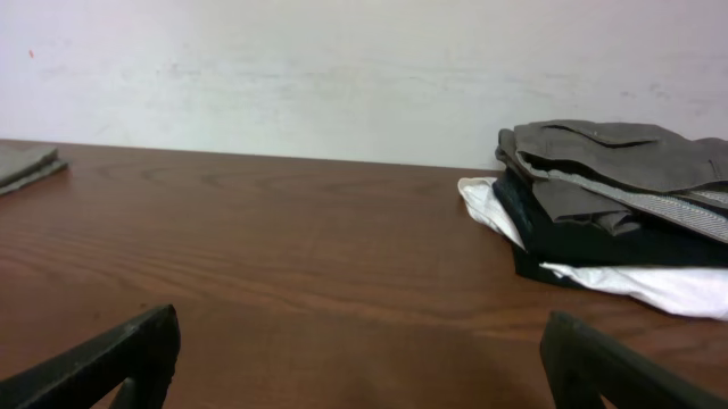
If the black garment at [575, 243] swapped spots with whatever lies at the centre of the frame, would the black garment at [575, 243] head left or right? left
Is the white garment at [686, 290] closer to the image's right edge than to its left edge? yes
